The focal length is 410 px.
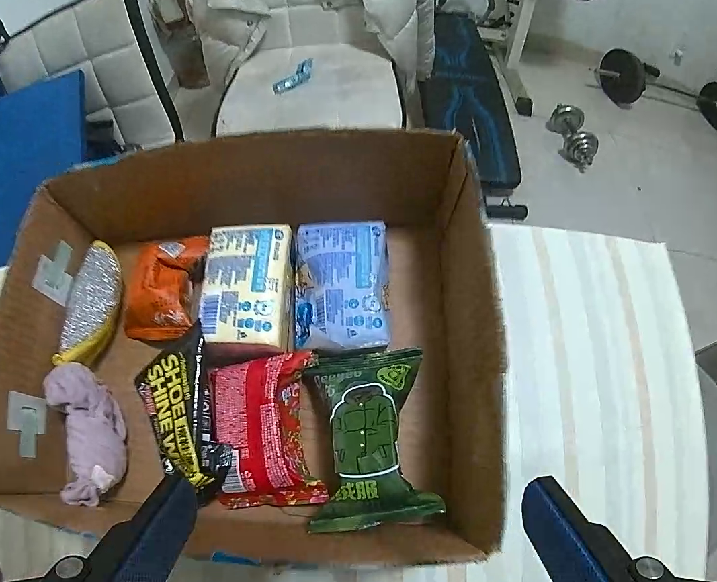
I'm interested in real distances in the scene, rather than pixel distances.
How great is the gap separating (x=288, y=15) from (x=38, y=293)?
92.5 centimetres

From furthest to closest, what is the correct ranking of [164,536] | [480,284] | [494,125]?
[494,125] > [480,284] > [164,536]

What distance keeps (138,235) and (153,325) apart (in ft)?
0.28

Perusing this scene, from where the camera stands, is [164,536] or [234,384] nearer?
[164,536]

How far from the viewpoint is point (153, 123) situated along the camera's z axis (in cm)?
78.4

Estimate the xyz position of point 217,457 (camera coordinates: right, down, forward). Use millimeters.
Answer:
(-86, 97, 226)

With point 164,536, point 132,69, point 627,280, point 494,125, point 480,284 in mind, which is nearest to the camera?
point 164,536

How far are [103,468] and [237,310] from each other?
14.1 cm

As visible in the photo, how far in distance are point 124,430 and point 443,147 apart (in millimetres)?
286

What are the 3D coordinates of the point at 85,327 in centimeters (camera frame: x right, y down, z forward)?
(-19.8, 1.7, 25.6)

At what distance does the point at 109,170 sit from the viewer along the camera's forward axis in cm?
24.9

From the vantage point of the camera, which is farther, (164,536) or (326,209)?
(326,209)

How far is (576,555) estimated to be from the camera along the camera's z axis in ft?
0.23

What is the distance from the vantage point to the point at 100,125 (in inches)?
29.66

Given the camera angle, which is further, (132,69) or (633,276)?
(132,69)

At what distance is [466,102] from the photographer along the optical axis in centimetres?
118.9

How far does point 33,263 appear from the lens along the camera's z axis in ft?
0.79

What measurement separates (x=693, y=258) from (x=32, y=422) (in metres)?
1.74

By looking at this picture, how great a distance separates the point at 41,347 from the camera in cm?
24.2

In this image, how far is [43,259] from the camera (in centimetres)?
25.1

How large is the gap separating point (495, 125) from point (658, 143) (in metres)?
0.94

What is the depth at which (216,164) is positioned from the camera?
0.26 metres

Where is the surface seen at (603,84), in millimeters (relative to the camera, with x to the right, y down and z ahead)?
(1095, -1014, 1507)
